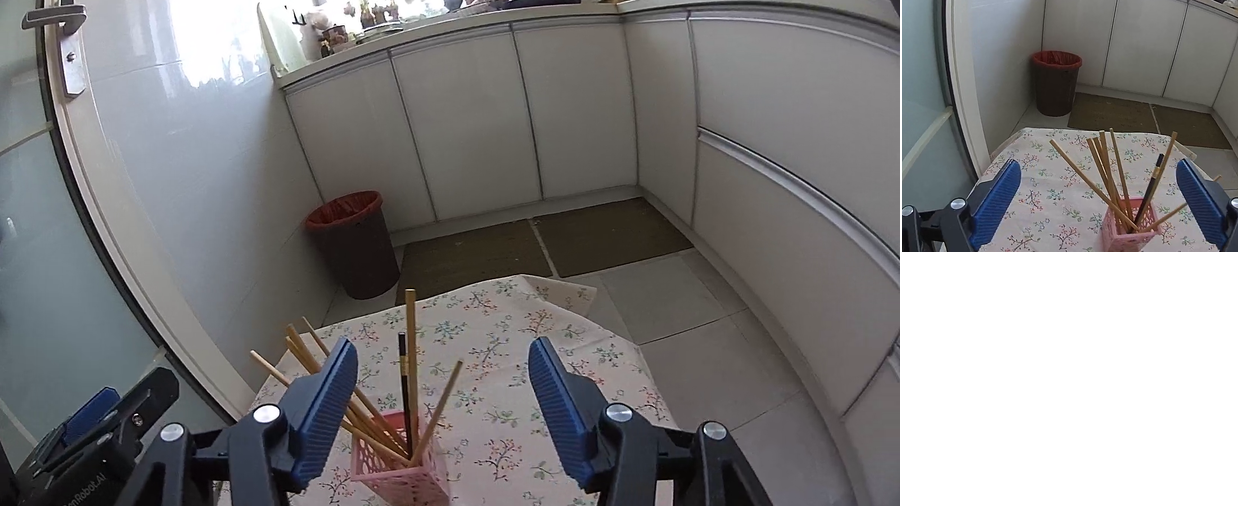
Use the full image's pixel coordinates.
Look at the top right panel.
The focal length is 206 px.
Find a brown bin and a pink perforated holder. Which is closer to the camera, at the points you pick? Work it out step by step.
Brown bin: pixel (1055, 85), depth ≈ 99.9 cm
Pink perforated holder: pixel (1131, 225), depth ≈ 29.5 cm
Comparison: 29.5 < 99.9
Closer to the camera: pink perforated holder
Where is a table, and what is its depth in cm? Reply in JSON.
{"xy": [1040, 221], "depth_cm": 34.5}
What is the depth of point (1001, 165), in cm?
44.4
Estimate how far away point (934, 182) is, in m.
0.259
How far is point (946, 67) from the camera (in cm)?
26.4
